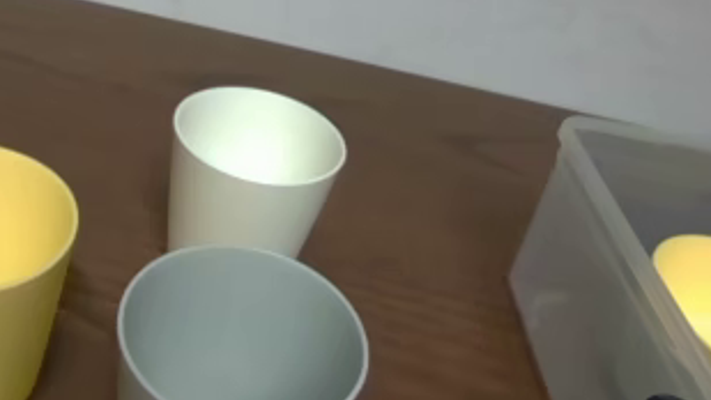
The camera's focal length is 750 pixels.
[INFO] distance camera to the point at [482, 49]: 61 cm.
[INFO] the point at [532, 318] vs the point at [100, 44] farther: The point at [100, 44].
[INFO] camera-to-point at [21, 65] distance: 46 cm.
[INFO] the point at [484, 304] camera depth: 41 cm.
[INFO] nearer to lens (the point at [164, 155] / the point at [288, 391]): The point at [288, 391].
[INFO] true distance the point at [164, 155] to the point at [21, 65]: 12 cm.
